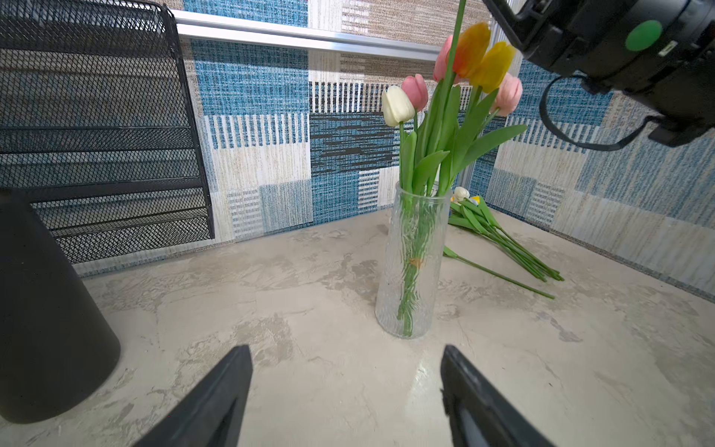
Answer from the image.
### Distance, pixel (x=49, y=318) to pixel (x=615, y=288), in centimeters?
82.2 cm

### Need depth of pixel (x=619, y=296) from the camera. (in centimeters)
44.7 cm

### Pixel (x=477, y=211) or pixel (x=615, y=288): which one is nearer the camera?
pixel (x=615, y=288)

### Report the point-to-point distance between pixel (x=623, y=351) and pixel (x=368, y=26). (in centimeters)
69.2 cm

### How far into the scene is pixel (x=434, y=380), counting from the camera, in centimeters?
30.7 cm

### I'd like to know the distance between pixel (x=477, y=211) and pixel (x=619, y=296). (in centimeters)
29.1 cm

